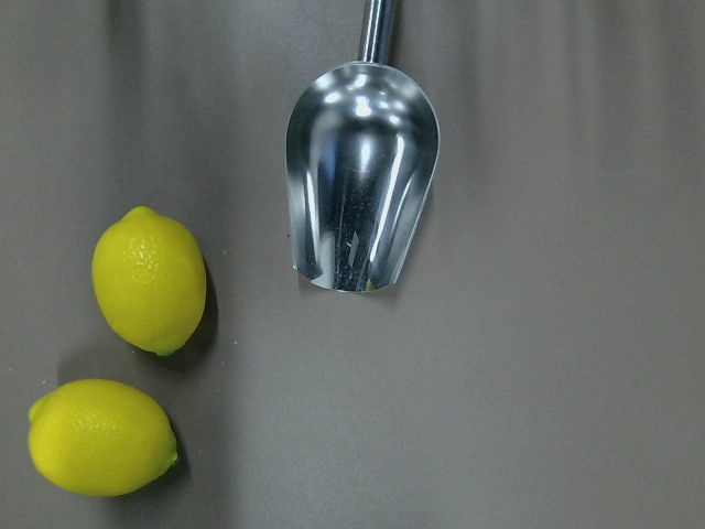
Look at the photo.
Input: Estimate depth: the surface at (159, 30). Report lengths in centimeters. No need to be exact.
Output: about 35 cm
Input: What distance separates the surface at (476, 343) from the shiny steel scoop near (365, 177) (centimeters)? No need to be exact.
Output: about 15 cm
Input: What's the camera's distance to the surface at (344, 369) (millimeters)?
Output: about 367 mm
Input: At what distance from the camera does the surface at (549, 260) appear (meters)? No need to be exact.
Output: about 0.37 m
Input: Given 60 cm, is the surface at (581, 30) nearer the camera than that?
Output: yes
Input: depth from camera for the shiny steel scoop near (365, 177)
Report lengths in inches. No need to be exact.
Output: about 13 in
